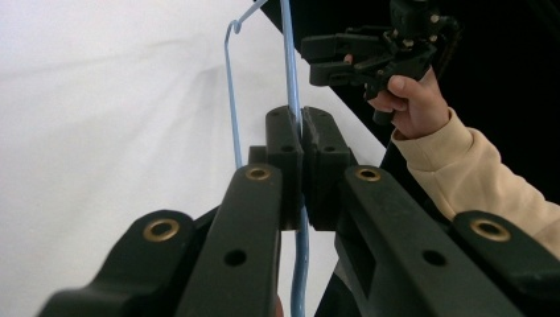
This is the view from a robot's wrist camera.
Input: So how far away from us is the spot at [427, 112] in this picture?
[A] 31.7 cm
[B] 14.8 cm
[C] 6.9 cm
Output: [A]
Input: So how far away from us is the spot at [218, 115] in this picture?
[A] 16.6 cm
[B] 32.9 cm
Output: [B]
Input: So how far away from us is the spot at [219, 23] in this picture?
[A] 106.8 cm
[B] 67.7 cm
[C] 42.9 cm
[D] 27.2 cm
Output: [C]
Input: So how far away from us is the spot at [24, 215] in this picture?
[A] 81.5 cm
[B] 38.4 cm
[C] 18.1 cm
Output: [C]
